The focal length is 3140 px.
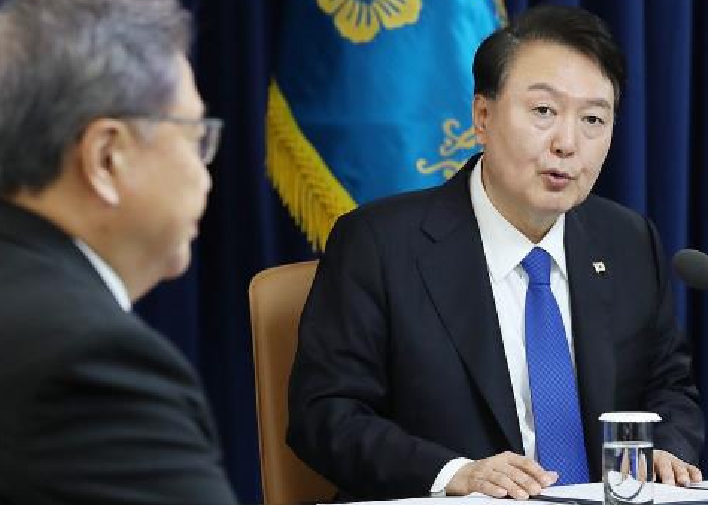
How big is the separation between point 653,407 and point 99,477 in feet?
12.0

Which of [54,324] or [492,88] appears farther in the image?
[492,88]

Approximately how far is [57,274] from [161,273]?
32 cm

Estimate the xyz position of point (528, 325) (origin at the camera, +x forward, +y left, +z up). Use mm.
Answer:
(5428, -301, -126)

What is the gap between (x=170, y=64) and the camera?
8.17 ft

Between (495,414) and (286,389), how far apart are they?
1.30 ft

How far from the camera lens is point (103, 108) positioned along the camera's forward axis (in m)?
2.39

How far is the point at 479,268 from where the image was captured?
218 inches

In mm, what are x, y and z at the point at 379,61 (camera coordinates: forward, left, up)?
(6988, -56, 424)

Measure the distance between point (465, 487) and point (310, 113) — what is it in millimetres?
2476

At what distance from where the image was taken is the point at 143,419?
7.19 feet

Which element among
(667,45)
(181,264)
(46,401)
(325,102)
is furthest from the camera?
(667,45)

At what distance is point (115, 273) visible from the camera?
2.55 m

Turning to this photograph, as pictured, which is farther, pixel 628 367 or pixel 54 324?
pixel 628 367

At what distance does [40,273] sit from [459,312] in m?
3.13

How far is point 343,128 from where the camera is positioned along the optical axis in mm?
6973

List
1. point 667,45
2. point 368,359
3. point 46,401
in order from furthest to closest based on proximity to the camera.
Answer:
point 667,45
point 368,359
point 46,401

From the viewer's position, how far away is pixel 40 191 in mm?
2433

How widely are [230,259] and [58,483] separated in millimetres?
5536

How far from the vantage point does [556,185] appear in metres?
5.60

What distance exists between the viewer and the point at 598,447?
5377 mm

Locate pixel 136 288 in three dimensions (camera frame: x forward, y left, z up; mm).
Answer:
(2622, 182, -30)

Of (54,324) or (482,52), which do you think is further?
(482,52)
